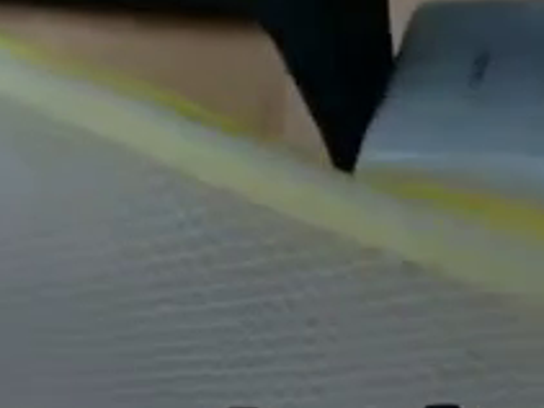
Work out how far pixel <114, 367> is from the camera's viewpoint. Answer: Estimated at 20.5 centimetres.
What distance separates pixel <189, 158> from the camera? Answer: Roughly 22.6 centimetres.
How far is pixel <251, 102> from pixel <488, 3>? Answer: I get 8.1 centimetres.
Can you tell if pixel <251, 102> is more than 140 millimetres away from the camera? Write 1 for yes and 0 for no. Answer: 1
